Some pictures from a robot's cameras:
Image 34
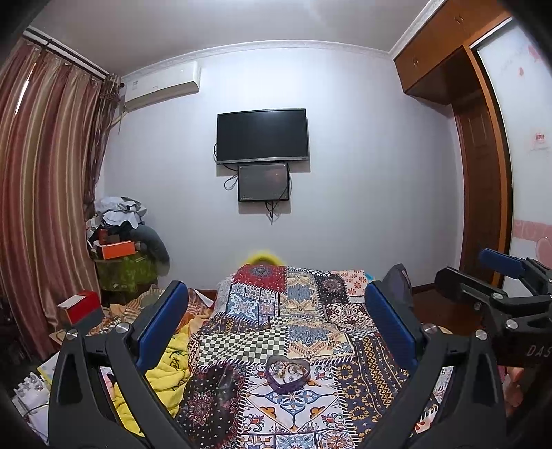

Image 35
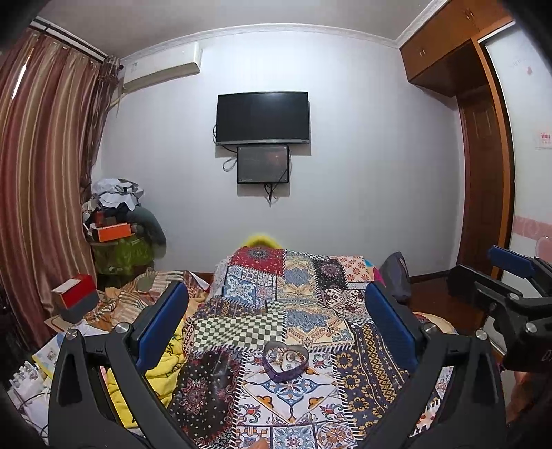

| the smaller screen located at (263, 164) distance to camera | 152 centimeters |
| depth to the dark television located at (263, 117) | 146 centimeters |
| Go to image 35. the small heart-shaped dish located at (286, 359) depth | 37 centimeters |
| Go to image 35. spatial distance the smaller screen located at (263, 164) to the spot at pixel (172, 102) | 104 centimeters |
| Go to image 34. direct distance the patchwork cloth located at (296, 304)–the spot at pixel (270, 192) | 94 centimeters |
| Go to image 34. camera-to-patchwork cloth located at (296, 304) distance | 83 centimeters |
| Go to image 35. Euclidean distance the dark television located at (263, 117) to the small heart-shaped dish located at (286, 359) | 153 centimeters |
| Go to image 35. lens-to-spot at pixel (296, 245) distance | 170 centimeters |
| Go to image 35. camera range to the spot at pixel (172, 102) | 149 centimeters |
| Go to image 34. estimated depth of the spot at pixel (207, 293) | 111 centimeters |
